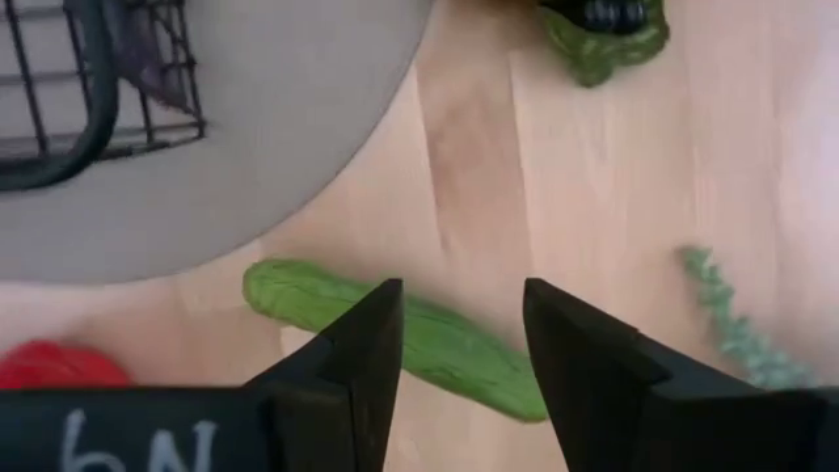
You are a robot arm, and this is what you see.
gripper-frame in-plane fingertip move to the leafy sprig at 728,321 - Right: 17.3cm, then down: 7.6cm.
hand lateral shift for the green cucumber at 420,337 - Left: 0.7cm.
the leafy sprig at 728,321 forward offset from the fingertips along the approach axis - 11.2cm.
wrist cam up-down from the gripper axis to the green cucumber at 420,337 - Down: 5.8cm.
